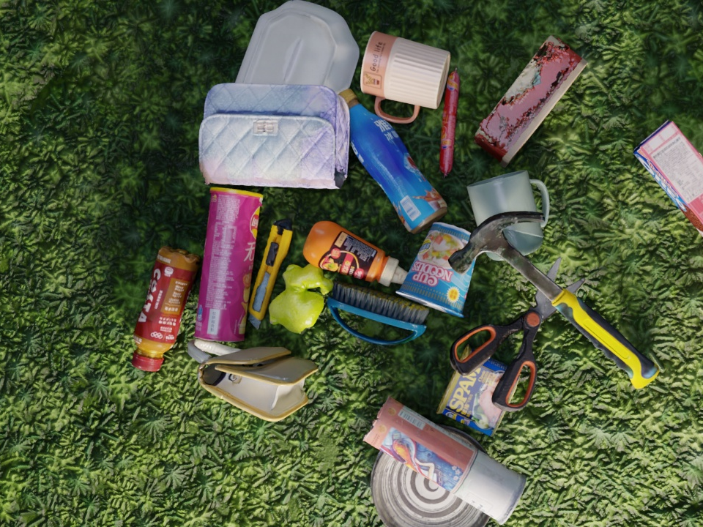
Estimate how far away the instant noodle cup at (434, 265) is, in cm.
91.4
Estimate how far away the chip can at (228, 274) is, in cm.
94.4
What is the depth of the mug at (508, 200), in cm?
90.7
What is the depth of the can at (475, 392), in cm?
92.5
